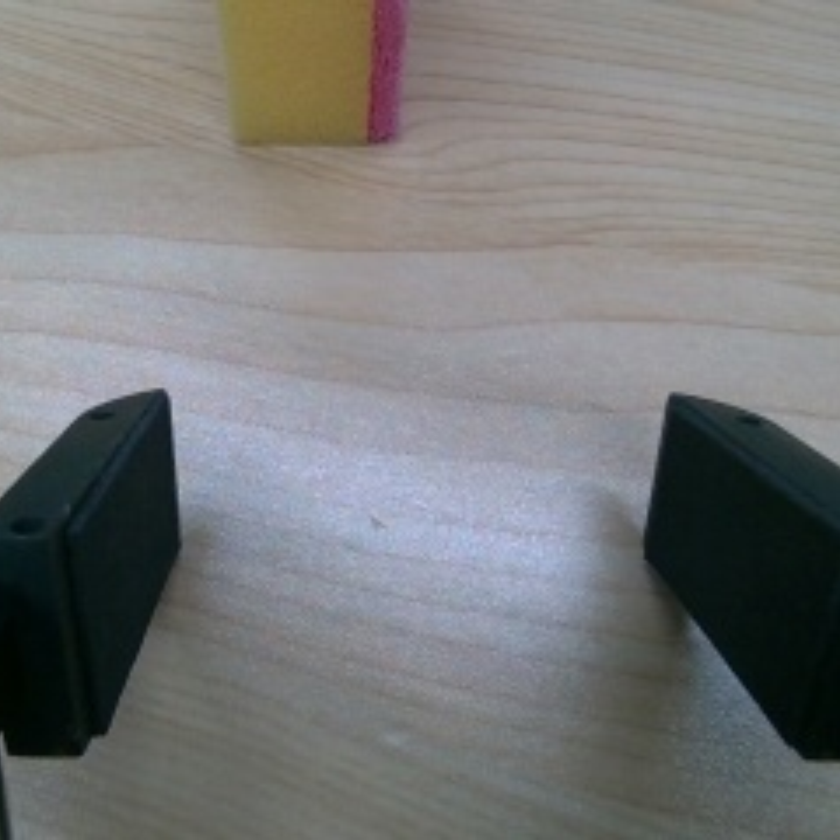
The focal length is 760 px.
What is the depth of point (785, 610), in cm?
7.0
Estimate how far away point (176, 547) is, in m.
0.106
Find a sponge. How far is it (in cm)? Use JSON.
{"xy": [313, 50], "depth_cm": 12.5}
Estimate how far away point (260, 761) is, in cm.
9.4
